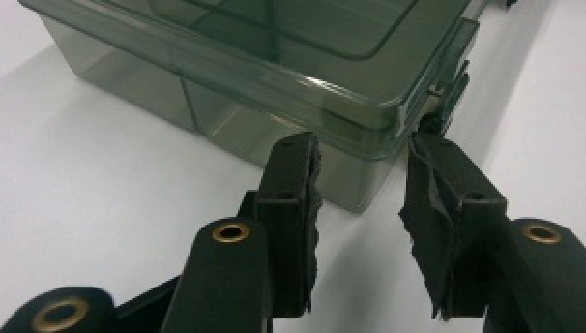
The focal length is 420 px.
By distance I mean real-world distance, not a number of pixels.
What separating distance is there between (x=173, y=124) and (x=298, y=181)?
0.305 feet

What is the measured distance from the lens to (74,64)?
166mm

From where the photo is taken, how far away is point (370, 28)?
0.130 m

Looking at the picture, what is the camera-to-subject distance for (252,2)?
5.29 inches

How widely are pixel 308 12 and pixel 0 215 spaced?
0.114 metres

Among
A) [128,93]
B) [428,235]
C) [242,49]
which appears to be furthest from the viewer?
[128,93]

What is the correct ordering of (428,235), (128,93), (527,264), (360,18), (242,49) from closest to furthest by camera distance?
(527,264)
(428,235)
(242,49)
(360,18)
(128,93)

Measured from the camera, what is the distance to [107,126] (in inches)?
6.24

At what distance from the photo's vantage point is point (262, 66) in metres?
0.105

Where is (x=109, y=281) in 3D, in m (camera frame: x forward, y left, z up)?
(0.121, 0.051, -0.032)

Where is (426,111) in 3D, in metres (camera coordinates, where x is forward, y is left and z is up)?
(0.120, -0.039, 0.016)

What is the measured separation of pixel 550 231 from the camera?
0.066m

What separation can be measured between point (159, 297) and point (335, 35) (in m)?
0.095

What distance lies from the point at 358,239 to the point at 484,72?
0.099 m

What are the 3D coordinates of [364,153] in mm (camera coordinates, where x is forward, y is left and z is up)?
(103, -18, 3)

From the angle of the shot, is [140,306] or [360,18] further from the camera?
[360,18]

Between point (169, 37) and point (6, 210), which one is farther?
point (6, 210)

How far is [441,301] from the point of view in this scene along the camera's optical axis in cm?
7.9

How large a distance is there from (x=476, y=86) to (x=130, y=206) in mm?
139

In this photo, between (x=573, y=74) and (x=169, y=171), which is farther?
(x=573, y=74)

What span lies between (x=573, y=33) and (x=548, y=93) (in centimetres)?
5.0

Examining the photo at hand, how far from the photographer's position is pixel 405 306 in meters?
0.113

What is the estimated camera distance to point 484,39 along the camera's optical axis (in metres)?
0.188
